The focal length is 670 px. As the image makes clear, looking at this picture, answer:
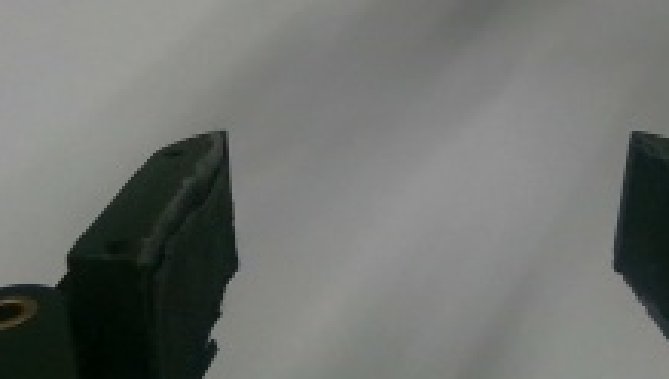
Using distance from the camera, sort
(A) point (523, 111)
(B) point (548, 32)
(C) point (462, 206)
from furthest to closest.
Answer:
(B) point (548, 32), (A) point (523, 111), (C) point (462, 206)

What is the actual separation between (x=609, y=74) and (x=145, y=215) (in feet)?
0.769

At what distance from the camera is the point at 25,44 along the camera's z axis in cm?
25.8

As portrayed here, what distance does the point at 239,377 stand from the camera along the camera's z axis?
0.637ft

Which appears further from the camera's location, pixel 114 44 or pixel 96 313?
pixel 114 44

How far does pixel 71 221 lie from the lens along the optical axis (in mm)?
218

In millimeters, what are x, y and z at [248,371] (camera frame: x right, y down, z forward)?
(-24, 51, 195)

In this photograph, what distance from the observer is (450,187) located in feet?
0.758

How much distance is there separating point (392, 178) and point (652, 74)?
0.124 meters

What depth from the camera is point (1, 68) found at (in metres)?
0.251

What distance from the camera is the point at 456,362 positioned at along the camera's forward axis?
0.199 meters

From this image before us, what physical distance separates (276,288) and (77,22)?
0.460ft

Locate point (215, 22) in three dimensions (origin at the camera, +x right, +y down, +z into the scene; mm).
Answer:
(-48, -68, 269)

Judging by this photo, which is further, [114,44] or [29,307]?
[114,44]

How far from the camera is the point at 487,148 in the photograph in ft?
0.790

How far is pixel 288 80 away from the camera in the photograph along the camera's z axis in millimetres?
254

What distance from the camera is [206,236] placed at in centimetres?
8.9

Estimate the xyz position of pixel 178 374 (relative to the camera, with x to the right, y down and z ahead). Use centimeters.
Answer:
(-1.8, 2.1, 8.0)

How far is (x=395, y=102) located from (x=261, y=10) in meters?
0.071

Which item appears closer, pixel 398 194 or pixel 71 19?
pixel 398 194

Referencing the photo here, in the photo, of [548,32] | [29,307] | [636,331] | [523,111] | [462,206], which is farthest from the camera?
[548,32]

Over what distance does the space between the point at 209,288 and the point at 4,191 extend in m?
0.163

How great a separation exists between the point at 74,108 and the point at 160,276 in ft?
0.623
